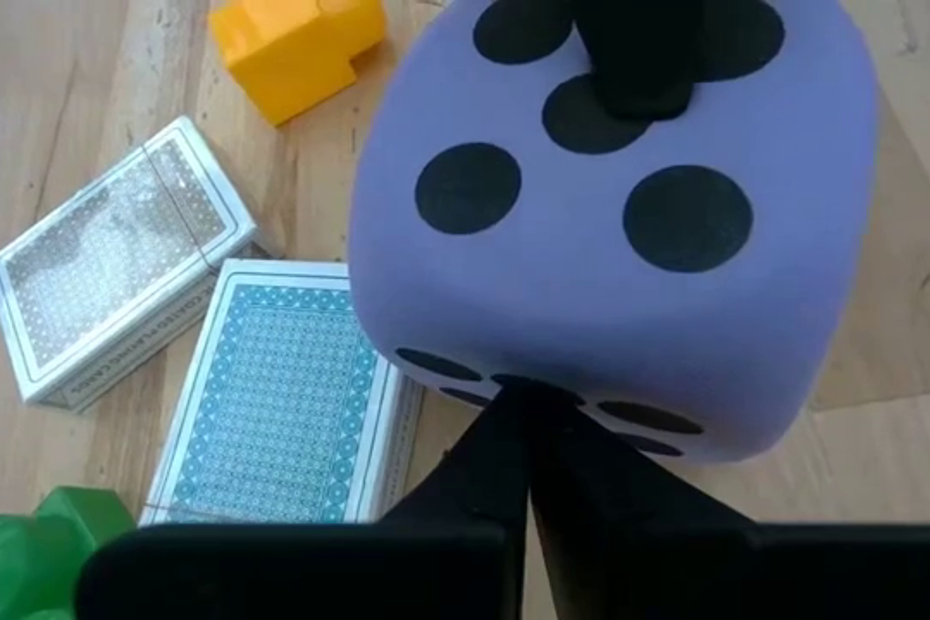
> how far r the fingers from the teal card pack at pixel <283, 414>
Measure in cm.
7 cm.
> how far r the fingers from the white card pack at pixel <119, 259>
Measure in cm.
15 cm.
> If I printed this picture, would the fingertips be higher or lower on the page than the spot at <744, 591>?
Higher.
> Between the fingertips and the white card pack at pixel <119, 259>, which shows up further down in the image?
The fingertips.
